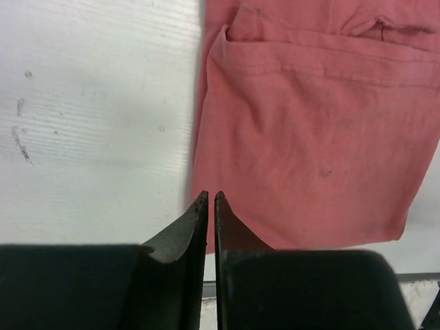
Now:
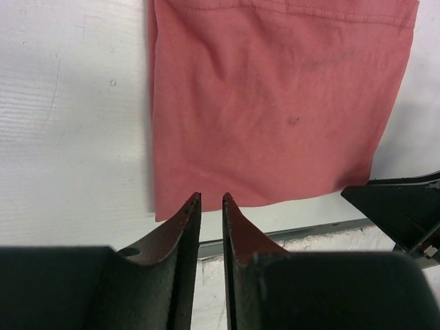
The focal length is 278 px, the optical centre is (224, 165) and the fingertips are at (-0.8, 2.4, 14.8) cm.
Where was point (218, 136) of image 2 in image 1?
[252, 183]
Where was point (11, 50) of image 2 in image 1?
[83, 99]
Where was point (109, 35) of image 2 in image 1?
[164, 89]
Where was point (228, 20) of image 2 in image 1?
[270, 82]
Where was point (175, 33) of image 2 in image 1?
[222, 92]
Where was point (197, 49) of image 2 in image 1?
[240, 106]
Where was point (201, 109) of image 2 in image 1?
[239, 157]
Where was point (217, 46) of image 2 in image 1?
[258, 104]
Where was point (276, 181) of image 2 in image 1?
[304, 229]
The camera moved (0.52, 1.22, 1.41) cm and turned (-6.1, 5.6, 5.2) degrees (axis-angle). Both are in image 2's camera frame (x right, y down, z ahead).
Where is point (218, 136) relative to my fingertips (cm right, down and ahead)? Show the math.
Same point in image 1: (252, 183)
Lens distortion: small
Without the rotation = (252, 183) rotated by (6.1, -5.6, -5.2) degrees = (225, 152)
Parallax in y = 152 − 136 = 16 px
Pixels from centre = 152 − 165 = -13 px
Depth = (focal length × move down − pixels from centre × move ahead) / parallax = (278 × 1.22 − (-13) × 1.41) / 16 = (339.16 − (-18.33)) / 16 = 357.49 / 16 = 22.3 cm
Right of the camera = (x − centre x) × depth / focal length = (218 − 224) × 22.3 / 278 = -0.5 cm
Down from the camera = (y − centre y) × depth / focal length = (136 − 165) × 22.3 / 278 = -2.3 cm
Offset = (right, down, depth) − fingertips = (-0.5, -2.3, 22.3) − (-0.8, 2.4, 14.8) = (0.3, -4.7, 7.5) cm
Between the fingers? no
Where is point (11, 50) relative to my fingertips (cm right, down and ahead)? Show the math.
Same point in image 1: (83, 99)
Lens distortion: small
Without the rotation = (83, 99) rotated by (6.1, -5.6, -5.2) degrees = (34, 78)
Parallax in y = 78 − 50 = 28 px
Pixels from centre = 78 − 165 = -87 px
Depth = (focal length × move down − pixels from centre × move ahead) / parallax = (278 × 1.22 − (-87) × 1.41) / 28 = (339.16 − (-122.67)) / 28 = 461.83 / 28 = 16.5 cm
Right of the camera ≈ -12.8 cm
Down from the camera ≈ -7.0 cm
Offset = (right, down, depth) − fingertips = (-12.8, -7.0, 16.5) − (-0.8, 2.4, 14.8) = (-12.0, -9.4, 1.7) cm
Between the fingers? no
